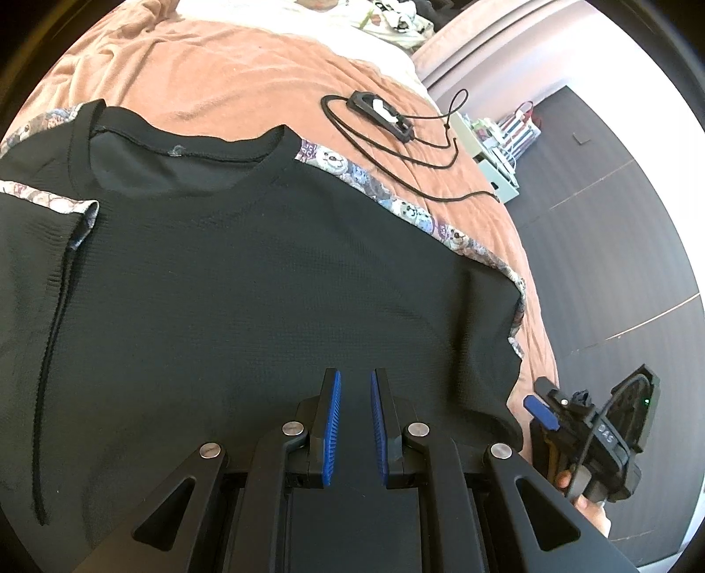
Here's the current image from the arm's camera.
| lens-to-pixel (543,296) distance | 119.1 cm. |
| sensor-to-pixel (308,286) distance | 17.1 cm. |
| pixel (450,138) camera depth | 47.5 cm. |
